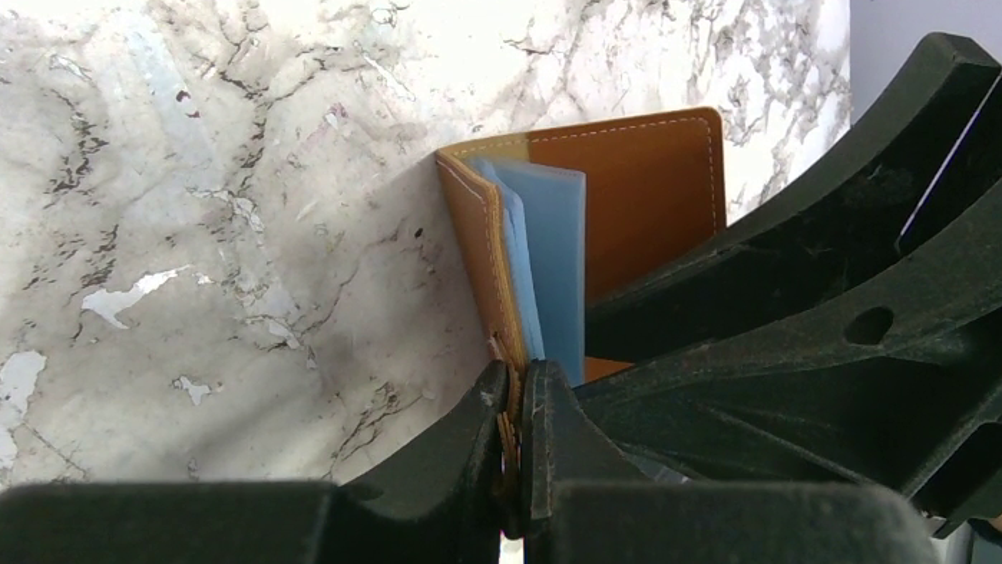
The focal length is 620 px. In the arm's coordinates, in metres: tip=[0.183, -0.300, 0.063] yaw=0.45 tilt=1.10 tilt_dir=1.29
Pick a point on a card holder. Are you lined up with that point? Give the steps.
Card holder: at (648, 158)
Going straight down, the gripper lands at: (376, 343)
Offset right in the image ~ 0.058 m
Offset up in the image ~ 0.053 m
Image right, in the arm's axes = (cos(yaw), sin(yaw)) = (cos(0.45), sin(0.45)) = (0.900, 0.435)
Image up, in the arm's axes = (-sin(yaw), cos(yaw)) = (-0.435, 0.900)
Move = offset right * image right + offset up * image up = 0.058 * (0.900, 0.435) + 0.053 * (-0.435, 0.900) = (0.029, 0.073) m
Target = tip + move = (0.183, -0.300) + (0.029, 0.073) = (0.212, -0.227) m
Distance to move = sqrt(0.029**2 + 0.073**2) = 0.079 m
Lined up (within 0.02 m)? 0.079 >= 0.02, so no
